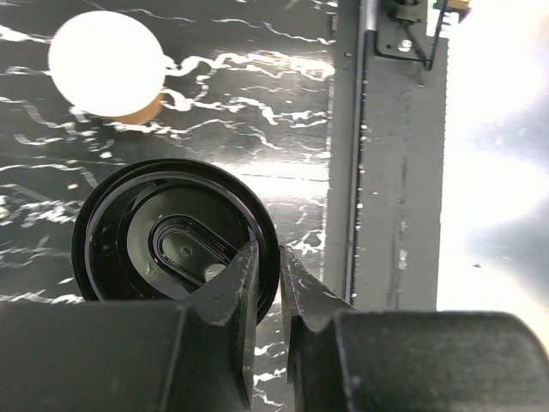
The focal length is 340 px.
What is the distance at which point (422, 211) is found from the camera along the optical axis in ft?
1.435

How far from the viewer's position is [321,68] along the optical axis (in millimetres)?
414

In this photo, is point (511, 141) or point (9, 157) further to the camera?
point (511, 141)

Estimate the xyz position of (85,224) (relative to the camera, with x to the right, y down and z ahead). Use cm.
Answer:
(-8.0, 0.6, 13.9)

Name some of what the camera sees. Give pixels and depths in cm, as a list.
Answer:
- lid (163, 227): 15.4 cm

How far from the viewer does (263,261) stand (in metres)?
0.143

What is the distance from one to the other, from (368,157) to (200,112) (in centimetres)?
21.4

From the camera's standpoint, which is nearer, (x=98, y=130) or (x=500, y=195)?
(x=98, y=130)

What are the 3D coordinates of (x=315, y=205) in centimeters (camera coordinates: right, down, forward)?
(4.9, -0.4, 41.5)

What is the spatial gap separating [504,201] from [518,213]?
0.029 metres

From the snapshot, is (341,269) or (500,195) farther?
(500,195)

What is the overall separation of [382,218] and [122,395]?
1.398 ft

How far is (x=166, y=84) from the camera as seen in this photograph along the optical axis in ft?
1.244

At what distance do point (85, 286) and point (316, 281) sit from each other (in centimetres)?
10.7

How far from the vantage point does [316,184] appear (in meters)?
0.415

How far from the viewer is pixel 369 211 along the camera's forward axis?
42.6cm

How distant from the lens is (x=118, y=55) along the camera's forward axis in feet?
0.921

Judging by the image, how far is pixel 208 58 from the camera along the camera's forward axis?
15.26 inches
